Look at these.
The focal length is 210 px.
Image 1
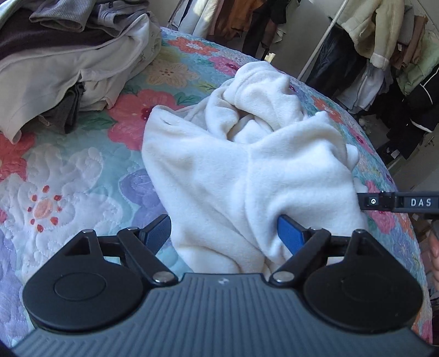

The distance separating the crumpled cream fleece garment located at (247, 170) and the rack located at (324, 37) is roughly 1284mm.
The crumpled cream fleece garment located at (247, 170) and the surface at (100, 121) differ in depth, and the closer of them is the crumpled cream fleece garment located at (247, 170).
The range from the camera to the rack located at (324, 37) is 949mm.
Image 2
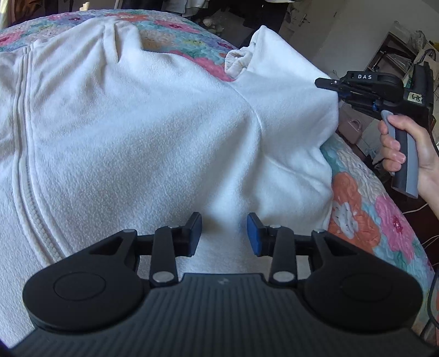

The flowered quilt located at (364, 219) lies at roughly 259mm from the camera.
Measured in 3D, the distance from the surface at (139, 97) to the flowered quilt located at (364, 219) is 363mm.
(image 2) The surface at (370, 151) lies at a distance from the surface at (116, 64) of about 2469mm.
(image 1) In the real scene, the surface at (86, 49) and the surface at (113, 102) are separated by 103mm, point to point.
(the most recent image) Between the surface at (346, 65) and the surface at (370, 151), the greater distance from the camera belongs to the surface at (346, 65).
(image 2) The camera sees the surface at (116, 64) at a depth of 238mm.
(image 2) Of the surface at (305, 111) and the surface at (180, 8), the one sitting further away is the surface at (180, 8).
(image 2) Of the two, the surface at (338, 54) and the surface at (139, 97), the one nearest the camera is the surface at (139, 97).
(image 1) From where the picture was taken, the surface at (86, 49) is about 216mm away.
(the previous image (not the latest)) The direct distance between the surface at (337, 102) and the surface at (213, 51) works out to 1047mm.
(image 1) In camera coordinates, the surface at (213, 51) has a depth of 655mm.
